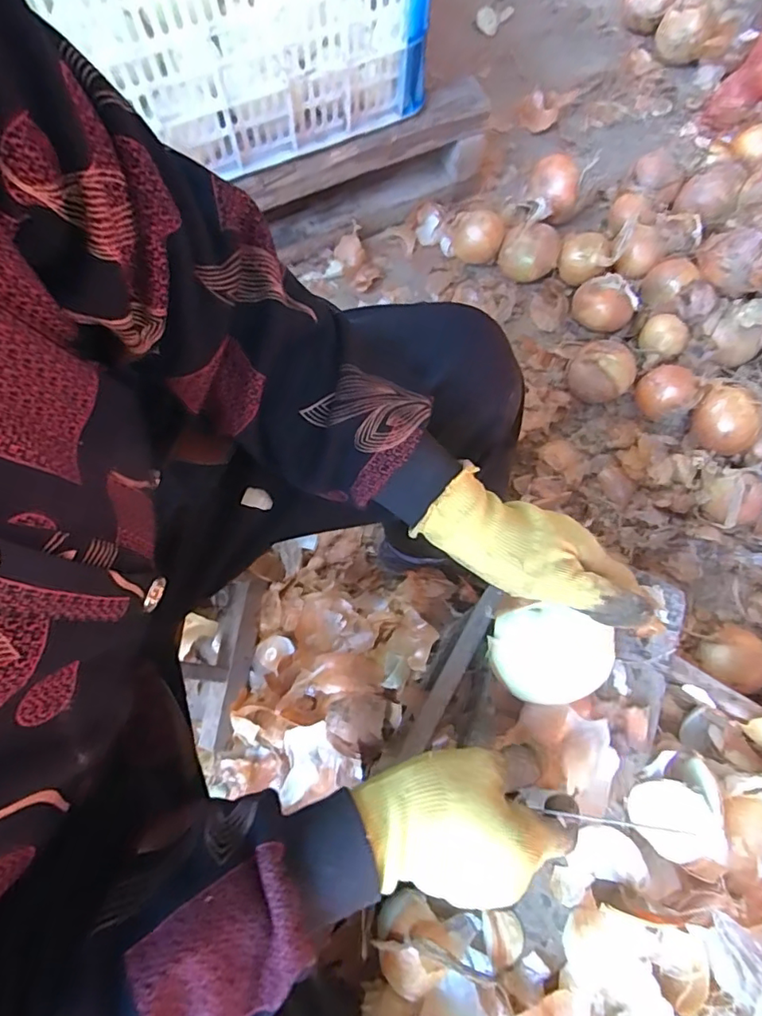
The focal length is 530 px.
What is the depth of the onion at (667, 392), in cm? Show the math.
Edge pixels: (633, 392), (700, 392)
True size ~ 9.6 cm
Size in the image = 700 - 633 = 67 px
Distance from the camera = focal length * true size / size in the image = 530 * 9.6 / 67 = 75.9 cm
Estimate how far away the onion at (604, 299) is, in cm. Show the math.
Edge pixels: (570, 303), (638, 303)
True size ~ 10.2 cm
Size in the image = 638 - 570 = 68 px
Distance from the camera = focal length * true size / size in the image = 530 * 10.2 / 68 = 79.5 cm
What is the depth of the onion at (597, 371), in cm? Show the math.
Edge pixels: (566, 371), (637, 371)
True size ~ 10.3 cm
Size in the image = 637 - 566 = 71 px
Distance from the camera = focal length * true size / size in the image = 530 * 10.3 / 71 = 76.9 cm
